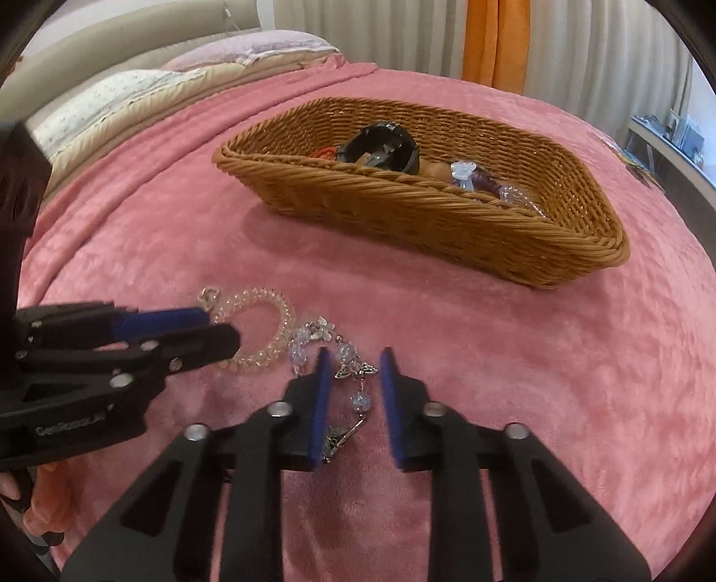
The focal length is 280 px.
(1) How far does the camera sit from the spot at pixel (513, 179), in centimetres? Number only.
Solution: 23.0
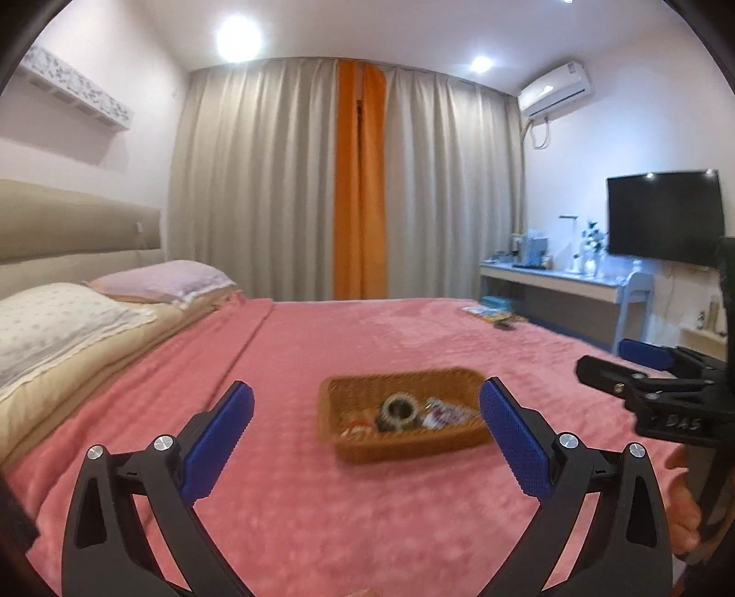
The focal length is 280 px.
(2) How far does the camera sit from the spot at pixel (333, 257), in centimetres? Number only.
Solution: 212.5
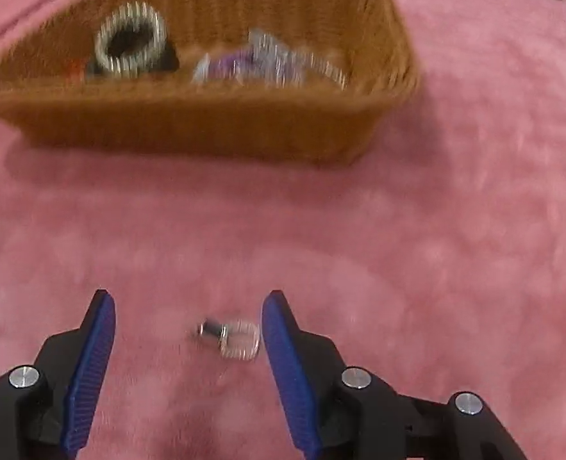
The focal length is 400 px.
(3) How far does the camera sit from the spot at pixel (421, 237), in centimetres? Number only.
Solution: 18.6
